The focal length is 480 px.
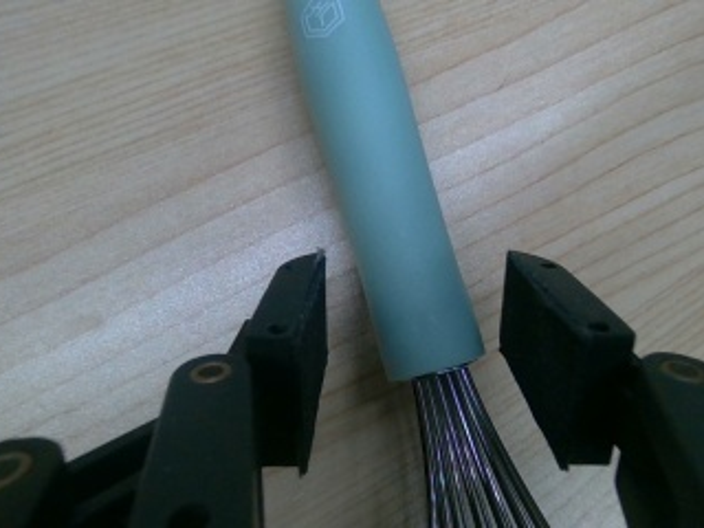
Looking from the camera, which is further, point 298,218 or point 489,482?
point 298,218

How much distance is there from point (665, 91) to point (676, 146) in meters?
0.017

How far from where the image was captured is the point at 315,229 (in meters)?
0.127

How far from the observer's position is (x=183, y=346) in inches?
4.79

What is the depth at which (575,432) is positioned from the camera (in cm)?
7.4

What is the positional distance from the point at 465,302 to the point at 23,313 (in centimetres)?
10.8

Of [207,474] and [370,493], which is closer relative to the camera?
[207,474]

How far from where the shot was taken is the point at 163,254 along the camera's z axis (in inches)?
4.88

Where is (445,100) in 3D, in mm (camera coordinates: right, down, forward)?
(26, -46, 133)

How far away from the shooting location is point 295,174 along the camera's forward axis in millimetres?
128

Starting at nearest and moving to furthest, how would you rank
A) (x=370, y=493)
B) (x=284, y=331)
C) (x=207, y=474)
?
(x=207, y=474)
(x=284, y=331)
(x=370, y=493)

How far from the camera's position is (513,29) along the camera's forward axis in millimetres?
136

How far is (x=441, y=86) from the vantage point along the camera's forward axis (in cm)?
13.3

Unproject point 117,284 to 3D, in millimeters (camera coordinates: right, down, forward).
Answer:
(-59, 5, 123)

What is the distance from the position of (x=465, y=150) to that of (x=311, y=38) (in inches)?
1.98

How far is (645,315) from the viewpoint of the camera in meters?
0.128

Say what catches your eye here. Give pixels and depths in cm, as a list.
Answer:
- whisk [390,188]: 10.3 cm

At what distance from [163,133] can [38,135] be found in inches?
1.26
